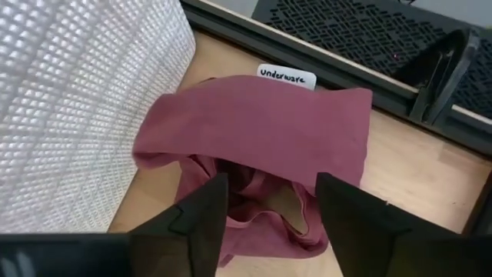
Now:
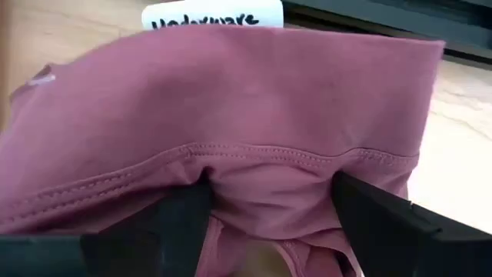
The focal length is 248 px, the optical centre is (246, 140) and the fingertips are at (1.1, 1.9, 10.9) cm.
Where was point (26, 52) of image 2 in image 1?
[197, 71]
